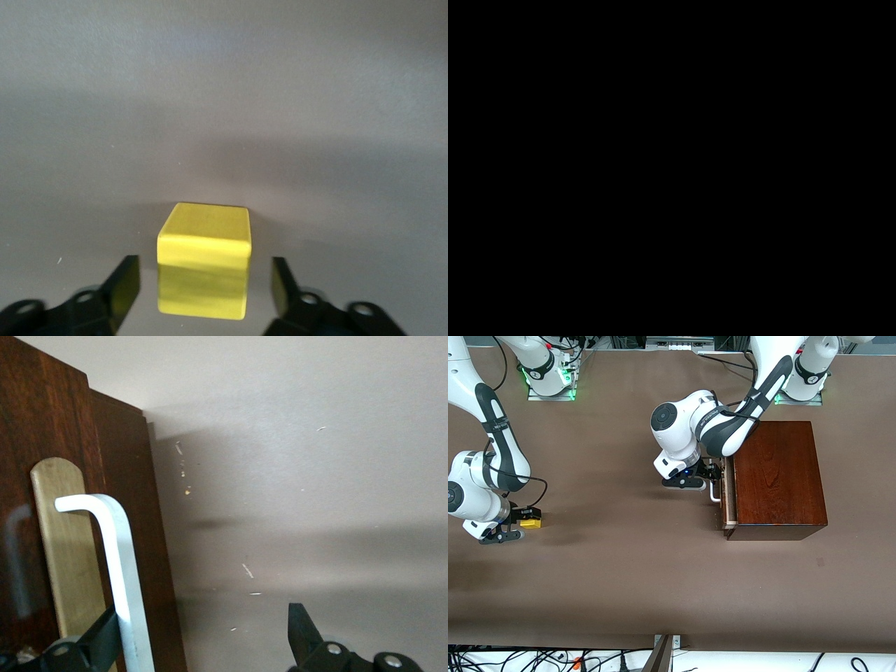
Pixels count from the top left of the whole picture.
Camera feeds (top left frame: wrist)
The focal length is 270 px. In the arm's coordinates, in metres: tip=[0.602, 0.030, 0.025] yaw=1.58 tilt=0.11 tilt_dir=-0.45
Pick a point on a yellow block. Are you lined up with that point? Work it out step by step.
Yellow block: pixel (205, 259)
Where the gripper would land: (208, 267)
Offset right in the picture ≈ 0.000 m
Offset up in the picture ≈ 0.015 m
Picture right, in the arm's axes = (cos(yaw), sin(yaw)) = (cos(1.58), sin(1.58)) = (-0.009, 1.000)
Picture up, in the arm's axes = (-sin(yaw), cos(yaw)) = (-1.000, -0.009)
Move = offset right * picture right + offset up * picture up = 0.000 * (-0.009, 1.000) + 0.015 * (-1.000, -0.009) = (-0.015, 0.000) m
New position = tip + move = (0.602, 0.030) + (-0.015, 0.000) = (0.587, 0.030) m
Distance to move = sqrt((-0.015)^2 + 0.000^2) = 0.015 m
Lined up (within 0.02 m)? 0.015 < 0.02, so yes
